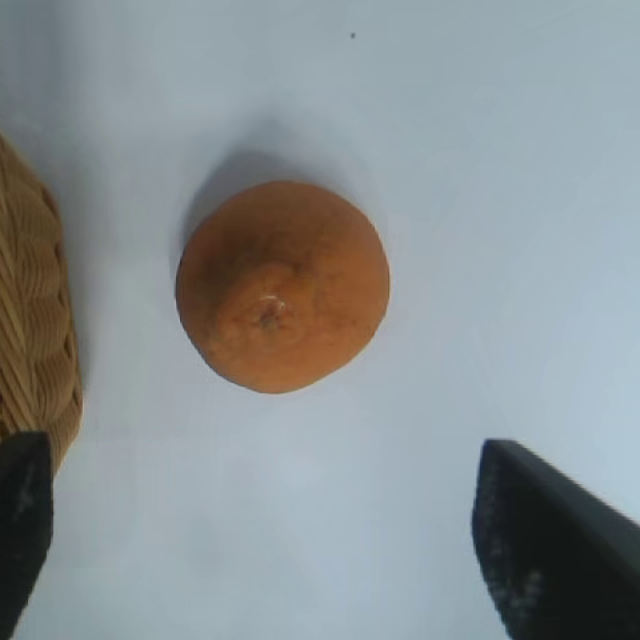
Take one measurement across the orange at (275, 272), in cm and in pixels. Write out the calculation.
True span ~ 8.0 cm
Edge pixels: (231, 198), (334, 371)
Span in pixels = sqrt((334 - 231)**2 + (371 - 198)**2) = 201 px
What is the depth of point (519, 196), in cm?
27.5
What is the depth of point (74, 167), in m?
0.307
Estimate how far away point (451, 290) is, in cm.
28.4
